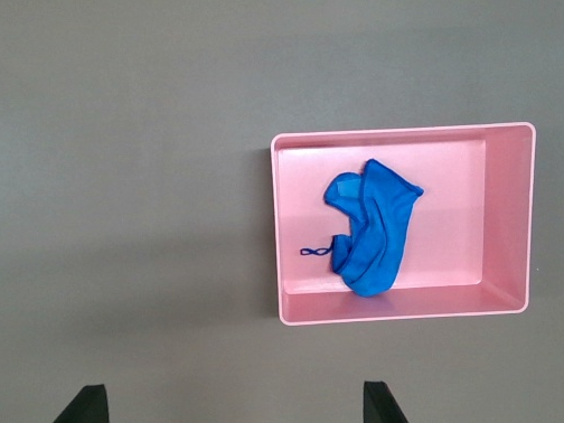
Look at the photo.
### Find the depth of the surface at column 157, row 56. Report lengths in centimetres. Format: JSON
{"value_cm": 60.1}

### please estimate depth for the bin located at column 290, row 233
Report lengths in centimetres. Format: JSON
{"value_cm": 63.4}

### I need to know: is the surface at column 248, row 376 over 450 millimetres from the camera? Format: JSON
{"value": true}

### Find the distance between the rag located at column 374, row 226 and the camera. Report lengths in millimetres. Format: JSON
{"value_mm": 611}

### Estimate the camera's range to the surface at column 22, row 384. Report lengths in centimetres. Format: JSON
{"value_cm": 64.3}

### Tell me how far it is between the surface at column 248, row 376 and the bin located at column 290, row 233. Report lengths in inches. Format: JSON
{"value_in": 9.1}

